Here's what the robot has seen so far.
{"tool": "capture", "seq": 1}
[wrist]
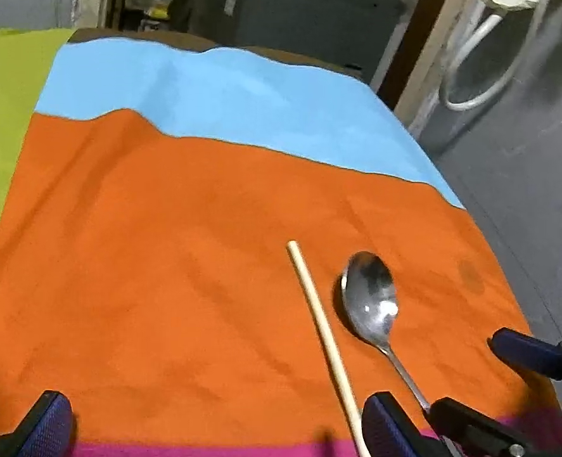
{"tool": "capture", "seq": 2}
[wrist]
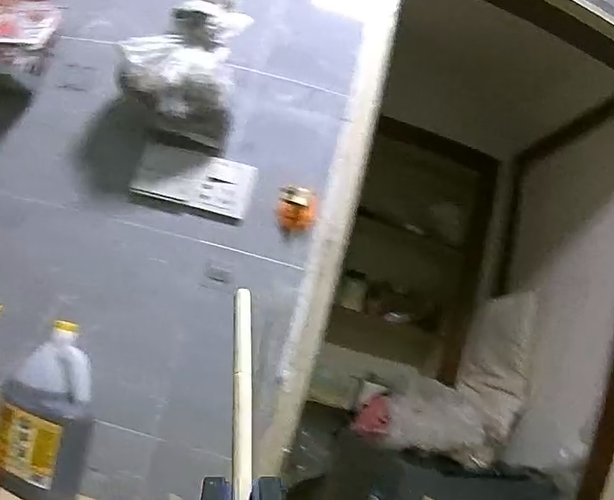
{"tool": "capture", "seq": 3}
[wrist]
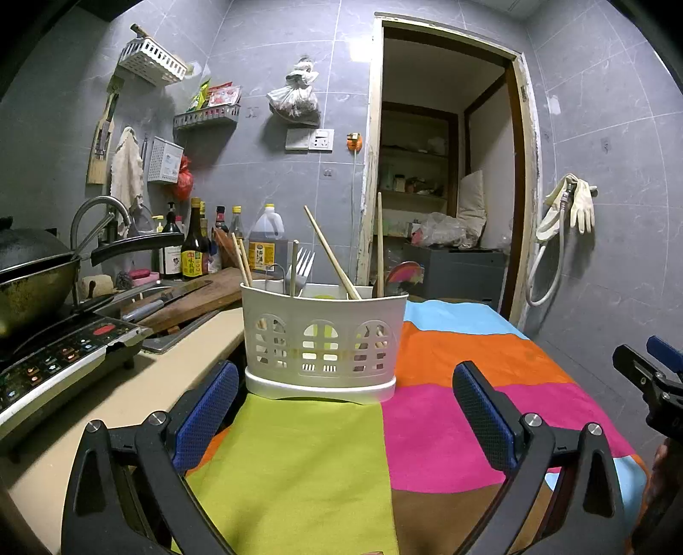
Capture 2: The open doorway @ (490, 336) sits 70.8 inches from the camera.
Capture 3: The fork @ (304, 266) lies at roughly 12.9 inches from the camera.
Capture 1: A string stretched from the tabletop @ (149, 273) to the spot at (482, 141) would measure 34.1 inches.
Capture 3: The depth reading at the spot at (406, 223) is 82.9 inches.
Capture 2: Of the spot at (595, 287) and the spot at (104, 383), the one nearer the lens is the spot at (104, 383).
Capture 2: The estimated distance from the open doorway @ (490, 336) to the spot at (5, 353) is 62.1 inches.
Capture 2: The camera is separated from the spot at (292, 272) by 30.8 inches.
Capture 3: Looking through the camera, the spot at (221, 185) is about 33.9 inches away.
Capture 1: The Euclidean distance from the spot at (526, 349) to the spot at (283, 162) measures 7.7 inches.
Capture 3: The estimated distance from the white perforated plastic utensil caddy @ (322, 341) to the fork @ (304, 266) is 4.3 inches.
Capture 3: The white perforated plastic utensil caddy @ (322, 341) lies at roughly 10.3 inches from the camera.
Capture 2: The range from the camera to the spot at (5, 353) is 27.0 inches.
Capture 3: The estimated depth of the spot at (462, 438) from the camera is 8.5 inches.
